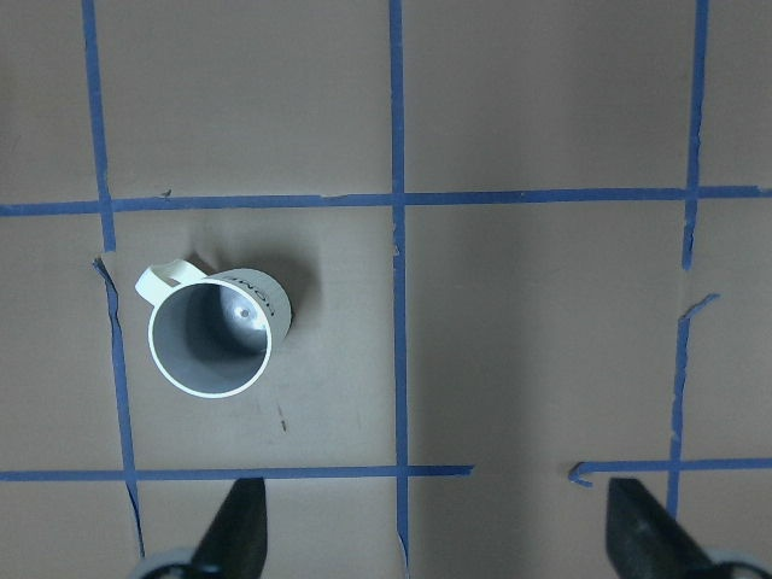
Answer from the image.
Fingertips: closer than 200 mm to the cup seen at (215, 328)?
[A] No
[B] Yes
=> A
